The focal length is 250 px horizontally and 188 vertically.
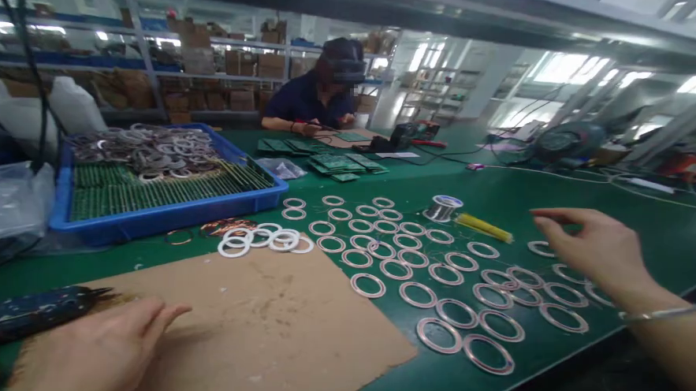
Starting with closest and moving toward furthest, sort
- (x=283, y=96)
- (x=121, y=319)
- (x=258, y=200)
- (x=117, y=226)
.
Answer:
1. (x=121, y=319)
2. (x=117, y=226)
3. (x=258, y=200)
4. (x=283, y=96)

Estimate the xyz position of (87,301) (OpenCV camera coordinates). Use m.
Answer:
(-0.300, 0.163, 0.212)

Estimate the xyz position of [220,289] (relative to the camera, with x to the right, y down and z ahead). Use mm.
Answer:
(-168, 166, 285)

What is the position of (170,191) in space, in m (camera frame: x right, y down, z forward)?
(-0.327, -0.013, 0.400)

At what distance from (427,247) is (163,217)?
1.537 ft

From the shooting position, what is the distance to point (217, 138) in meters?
0.679

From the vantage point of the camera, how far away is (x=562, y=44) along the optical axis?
2.605 feet

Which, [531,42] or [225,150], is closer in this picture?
[225,150]

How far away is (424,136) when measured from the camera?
4.687 ft

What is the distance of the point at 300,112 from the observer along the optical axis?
48.29 inches

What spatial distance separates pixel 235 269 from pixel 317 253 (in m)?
0.136

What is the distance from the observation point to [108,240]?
1.017ft

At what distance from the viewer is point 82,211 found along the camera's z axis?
29.1cm

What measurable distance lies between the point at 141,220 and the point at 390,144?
94.0 cm

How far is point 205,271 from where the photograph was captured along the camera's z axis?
0.307 metres

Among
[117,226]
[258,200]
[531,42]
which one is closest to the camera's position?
[117,226]

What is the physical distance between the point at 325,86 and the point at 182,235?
1.117 m

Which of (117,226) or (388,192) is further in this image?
(388,192)

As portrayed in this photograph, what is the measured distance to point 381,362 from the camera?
0.259 m

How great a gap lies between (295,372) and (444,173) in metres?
0.853

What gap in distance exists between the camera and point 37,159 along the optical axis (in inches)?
18.76

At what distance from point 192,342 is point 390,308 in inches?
9.99
